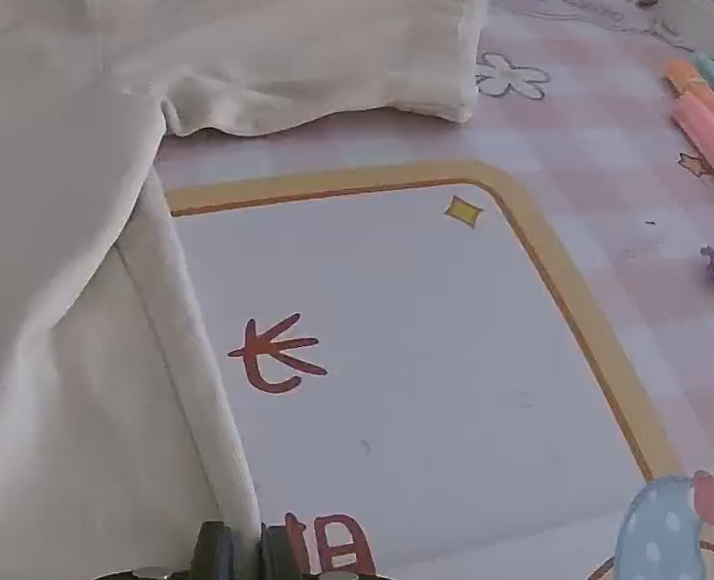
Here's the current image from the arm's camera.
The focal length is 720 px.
How far does pixel (x=316, y=524) sit from pixel (x=282, y=383) (meters)? Round it. Digits only.
0.04
Is pixel (x=281, y=336) more remote from the camera than pixel (x=207, y=31)? Write 1 for yes and 0 for no.
0
Please tell me the depth of pixel (x=412, y=115) as seen from the camera. (Unit: meters) Round it. Digits only.
0.29
If I drew a straight line from pixel (x=281, y=336) to pixel (x=690, y=173), how long would it be (meters)? Round it. Digits only.
0.20
Need the farther of pixel (x=316, y=524) and pixel (x=601, y=421) from the camera.
pixel (x=601, y=421)
